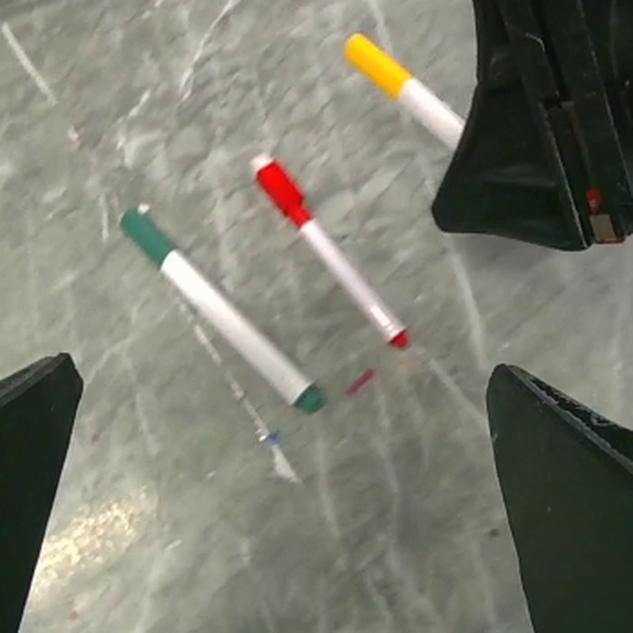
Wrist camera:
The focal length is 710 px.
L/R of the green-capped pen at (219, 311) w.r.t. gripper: left
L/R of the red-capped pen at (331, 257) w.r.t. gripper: right
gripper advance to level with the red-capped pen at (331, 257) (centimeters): 14
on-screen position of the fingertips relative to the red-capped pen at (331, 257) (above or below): below
